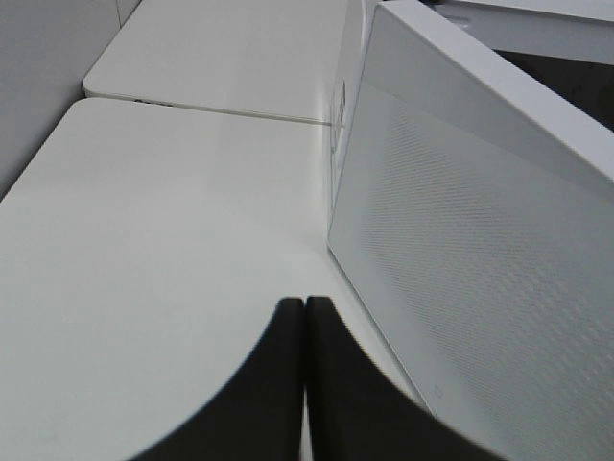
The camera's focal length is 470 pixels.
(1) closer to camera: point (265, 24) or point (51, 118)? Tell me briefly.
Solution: From the camera's viewpoint, the closer of point (265, 24) and point (51, 118) is point (51, 118).
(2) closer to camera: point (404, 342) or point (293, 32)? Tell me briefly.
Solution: From the camera's viewpoint, the closer of point (404, 342) and point (293, 32) is point (404, 342).
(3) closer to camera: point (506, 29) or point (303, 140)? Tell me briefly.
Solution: From the camera's viewpoint, the closer of point (506, 29) and point (303, 140) is point (506, 29).
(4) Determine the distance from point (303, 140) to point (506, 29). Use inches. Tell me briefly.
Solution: Taking depth into account, point (303, 140) and point (506, 29) are 11.4 inches apart.
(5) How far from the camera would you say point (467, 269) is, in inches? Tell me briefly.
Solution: From the viewpoint of this photo, point (467, 269) is 10.9 inches away.
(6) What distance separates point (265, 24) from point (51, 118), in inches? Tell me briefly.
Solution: The estimated distance from point (51, 118) to point (265, 24) is 15.6 inches.
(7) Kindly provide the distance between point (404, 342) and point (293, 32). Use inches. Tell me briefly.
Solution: A straight line from point (404, 342) to point (293, 32) would be 23.6 inches long.
